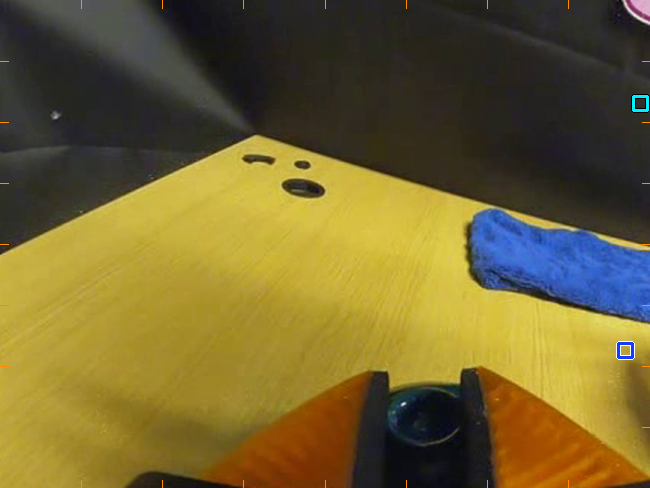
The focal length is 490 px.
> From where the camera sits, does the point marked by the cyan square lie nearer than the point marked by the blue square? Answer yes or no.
No.
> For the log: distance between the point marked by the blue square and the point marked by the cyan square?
0.342 meters.
